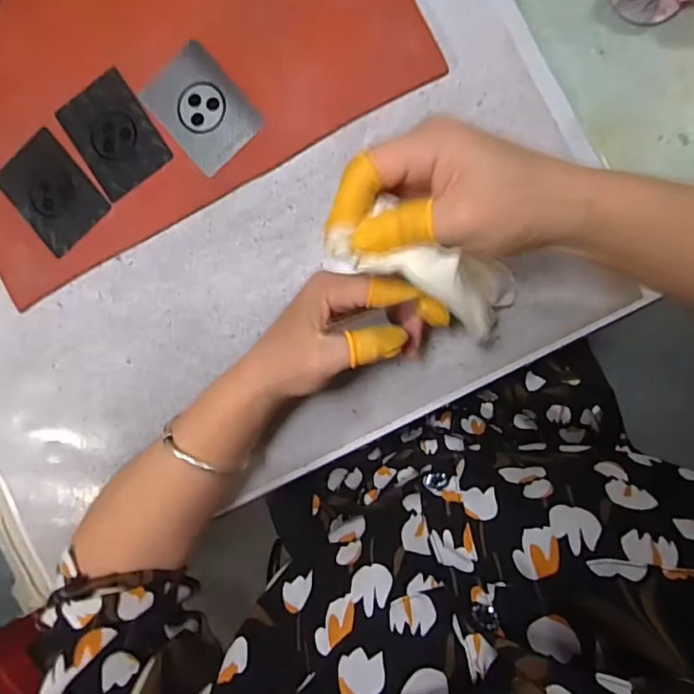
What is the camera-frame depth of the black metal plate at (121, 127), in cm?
39.5
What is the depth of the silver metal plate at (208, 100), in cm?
38.8
